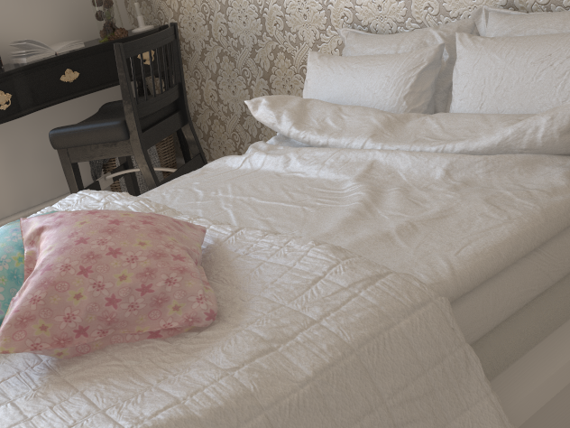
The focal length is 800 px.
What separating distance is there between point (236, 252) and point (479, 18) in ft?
3.87

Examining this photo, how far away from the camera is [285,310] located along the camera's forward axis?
1.24 meters

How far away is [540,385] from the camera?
1363 millimetres

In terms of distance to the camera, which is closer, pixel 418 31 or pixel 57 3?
pixel 418 31

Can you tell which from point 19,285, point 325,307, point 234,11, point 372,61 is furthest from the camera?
point 234,11

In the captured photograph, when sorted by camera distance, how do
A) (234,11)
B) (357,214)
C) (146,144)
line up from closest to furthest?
(357,214) < (146,144) < (234,11)

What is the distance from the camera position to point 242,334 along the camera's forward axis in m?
1.20

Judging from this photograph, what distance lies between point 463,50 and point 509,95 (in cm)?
21

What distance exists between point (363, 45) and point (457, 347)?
148 centimetres

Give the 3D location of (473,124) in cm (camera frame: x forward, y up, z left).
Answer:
(189, 21, -44)

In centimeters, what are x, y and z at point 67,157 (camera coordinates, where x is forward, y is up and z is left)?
(296, 21, 82)

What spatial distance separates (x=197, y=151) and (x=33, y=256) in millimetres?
1828

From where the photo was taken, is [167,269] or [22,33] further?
[22,33]

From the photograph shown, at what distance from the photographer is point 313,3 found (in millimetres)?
2825

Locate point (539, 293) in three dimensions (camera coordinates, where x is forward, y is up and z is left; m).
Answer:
(1.51, -0.14, -0.46)

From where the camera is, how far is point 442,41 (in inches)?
90.4

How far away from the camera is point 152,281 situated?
4.20 ft

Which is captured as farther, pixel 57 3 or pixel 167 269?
pixel 57 3

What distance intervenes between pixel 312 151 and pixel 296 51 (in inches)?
40.1

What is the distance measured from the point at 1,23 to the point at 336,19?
161 cm

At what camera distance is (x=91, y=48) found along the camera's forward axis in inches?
131

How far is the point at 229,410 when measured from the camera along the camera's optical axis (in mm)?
1059

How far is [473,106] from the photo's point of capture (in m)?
2.01
